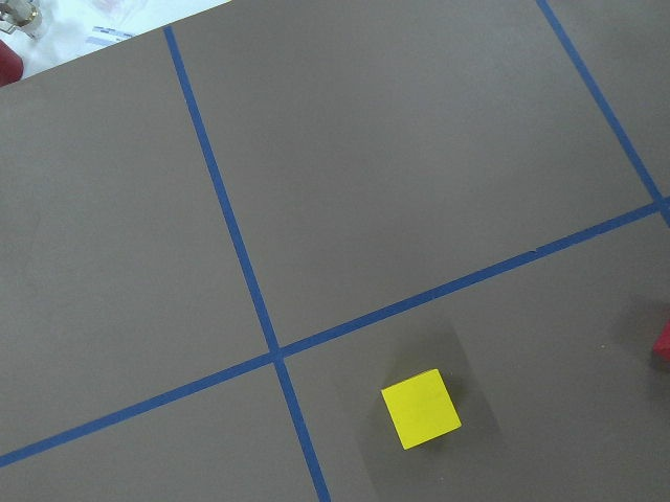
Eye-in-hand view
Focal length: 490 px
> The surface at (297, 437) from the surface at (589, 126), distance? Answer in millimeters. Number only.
428
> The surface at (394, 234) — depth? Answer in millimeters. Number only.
490
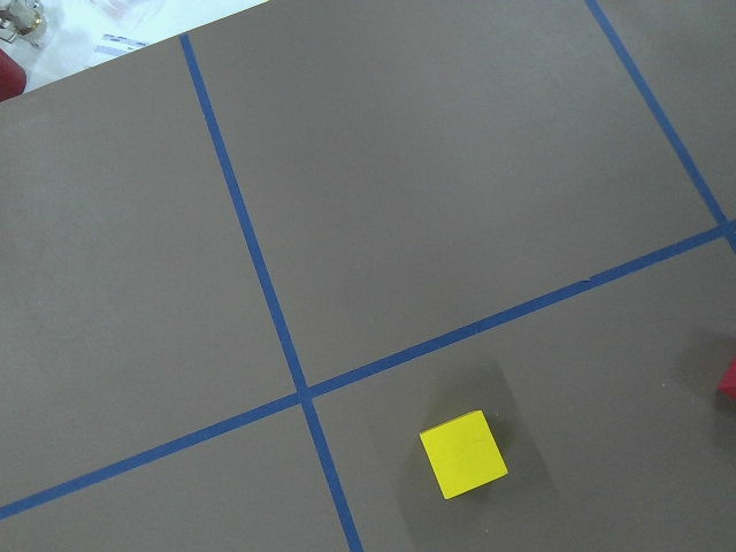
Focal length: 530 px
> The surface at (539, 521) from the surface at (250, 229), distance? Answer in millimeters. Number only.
360
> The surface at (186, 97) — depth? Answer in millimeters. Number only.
552
